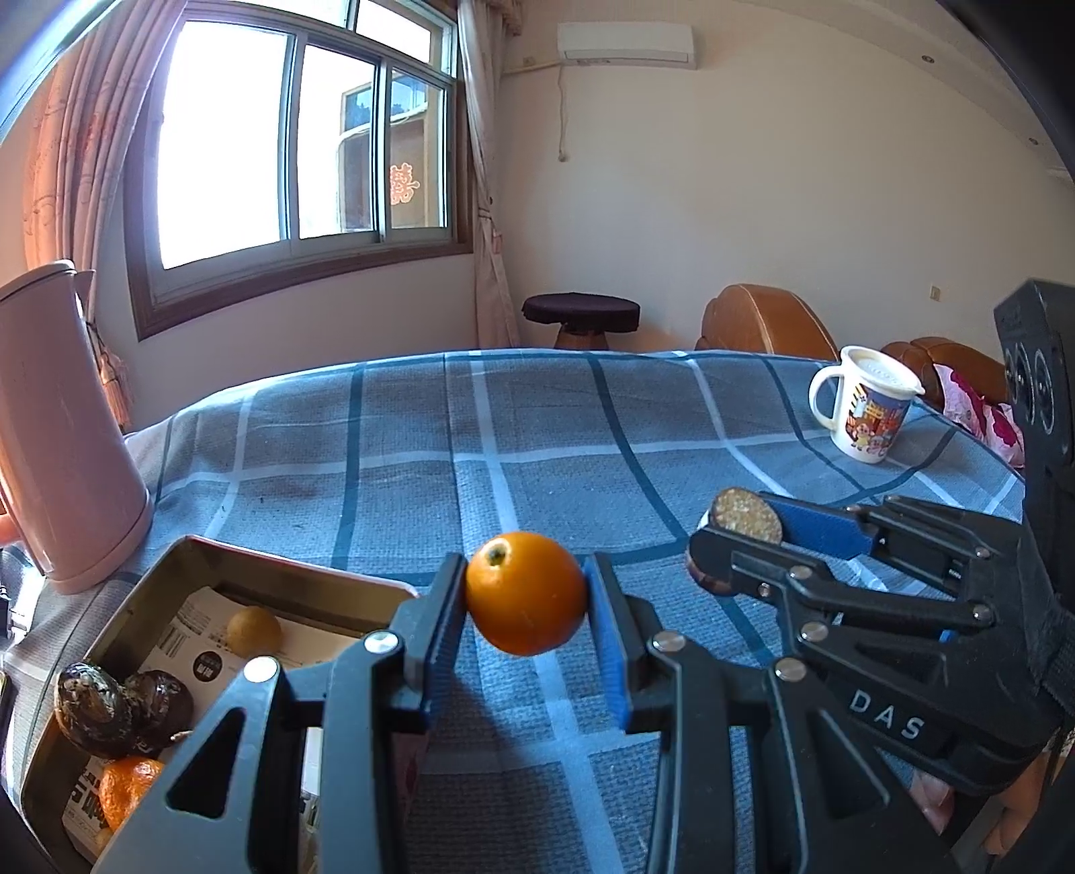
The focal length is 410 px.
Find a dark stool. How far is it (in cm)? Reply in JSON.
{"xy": [581, 316], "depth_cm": 186.0}
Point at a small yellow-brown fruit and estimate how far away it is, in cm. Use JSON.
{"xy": [254, 630], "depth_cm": 14.4}
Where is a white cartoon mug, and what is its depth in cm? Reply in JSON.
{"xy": [867, 414], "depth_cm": 29.2}
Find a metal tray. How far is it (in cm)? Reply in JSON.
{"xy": [282, 572], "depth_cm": 15.5}
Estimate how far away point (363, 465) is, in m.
0.28
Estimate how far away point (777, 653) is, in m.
0.16
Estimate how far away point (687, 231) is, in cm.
191.5
